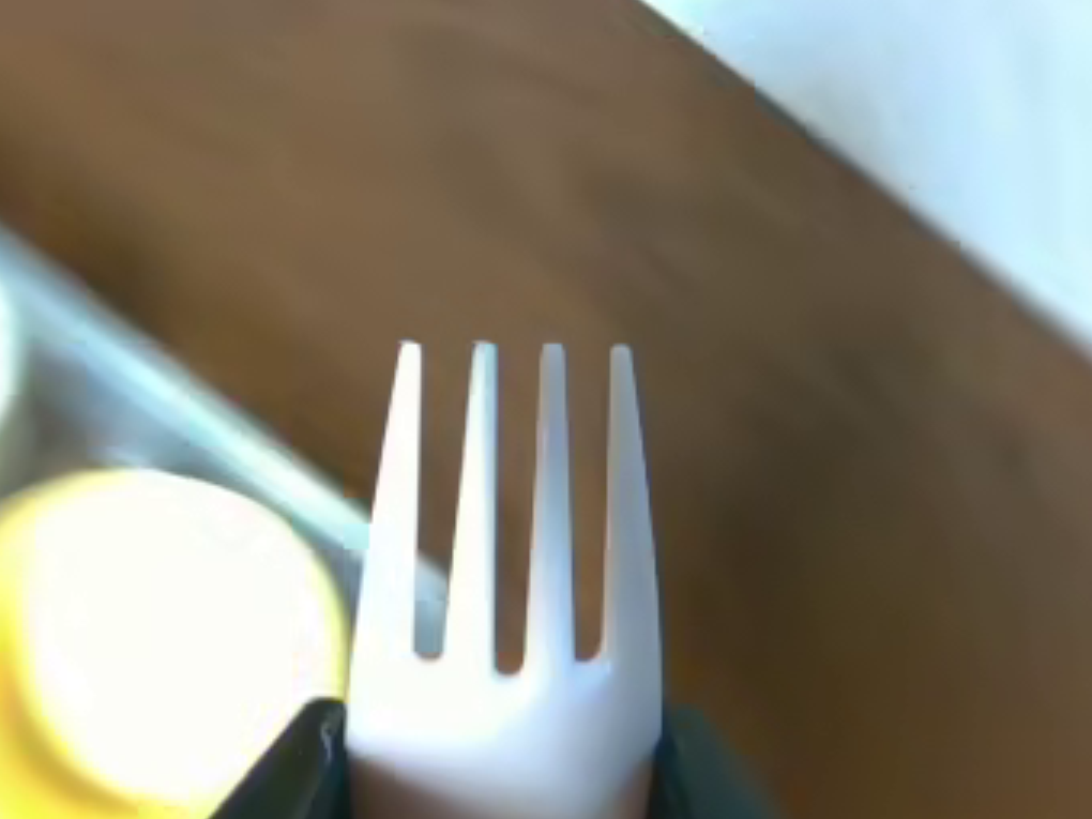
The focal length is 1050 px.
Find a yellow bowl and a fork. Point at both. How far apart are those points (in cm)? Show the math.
Yellow bowl: at (43, 807), depth: about 29.8 cm
Fork: at (502, 756), depth: about 8.2 cm
Offset in the image plane: about 15.7 cm
Depth offset = 29.8 - 8.2 = 21.6 cm
Straight-line distance = sqrt(offset in the image plane^2 + depth offset^2) = sqrt(15.7^2 + 21.6^2) = 26.7 cm
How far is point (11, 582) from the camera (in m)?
0.315
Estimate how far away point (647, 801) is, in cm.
8.3
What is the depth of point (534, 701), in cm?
8.2
